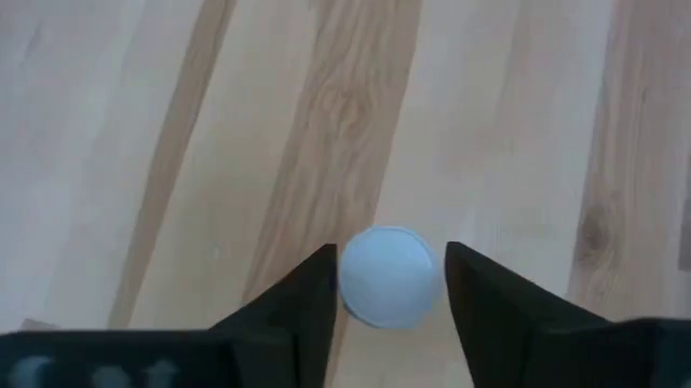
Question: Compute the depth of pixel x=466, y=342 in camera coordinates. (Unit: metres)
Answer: 0.088 m

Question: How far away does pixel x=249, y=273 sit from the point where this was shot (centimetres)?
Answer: 15.2 cm

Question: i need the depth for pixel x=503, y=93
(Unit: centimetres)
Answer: 16.7 cm

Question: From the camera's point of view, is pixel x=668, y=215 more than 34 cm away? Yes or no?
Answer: No

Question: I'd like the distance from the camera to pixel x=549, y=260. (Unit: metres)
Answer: 0.153 m

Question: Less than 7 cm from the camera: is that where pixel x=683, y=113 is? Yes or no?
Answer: No

